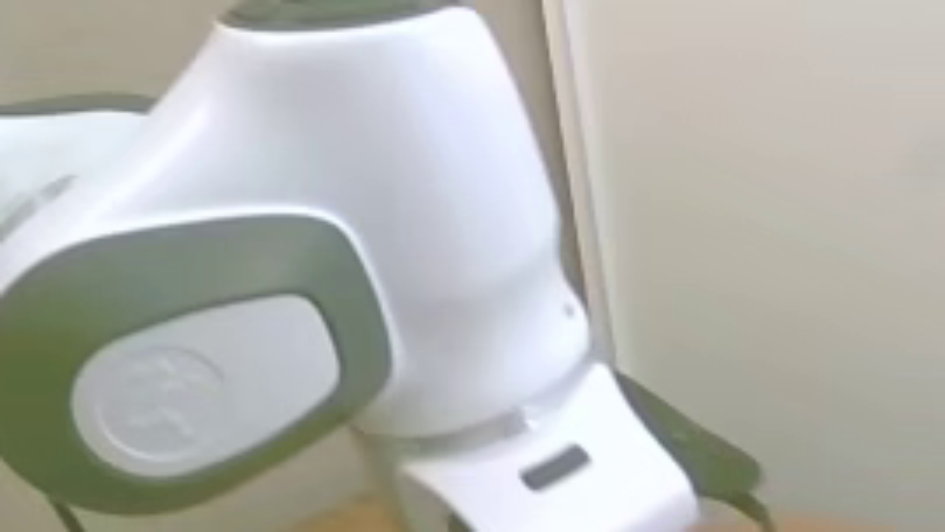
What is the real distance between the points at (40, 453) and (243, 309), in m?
0.068
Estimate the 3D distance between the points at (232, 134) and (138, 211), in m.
0.033
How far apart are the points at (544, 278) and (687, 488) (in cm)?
8.1
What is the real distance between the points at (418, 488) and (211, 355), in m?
0.093
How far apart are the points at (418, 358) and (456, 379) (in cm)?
1.5
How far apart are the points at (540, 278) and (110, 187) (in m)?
0.131
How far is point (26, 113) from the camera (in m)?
0.468
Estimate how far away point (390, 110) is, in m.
0.389
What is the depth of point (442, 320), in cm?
41.9
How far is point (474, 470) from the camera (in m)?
0.432
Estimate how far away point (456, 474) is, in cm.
43.2
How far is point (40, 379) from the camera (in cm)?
36.3
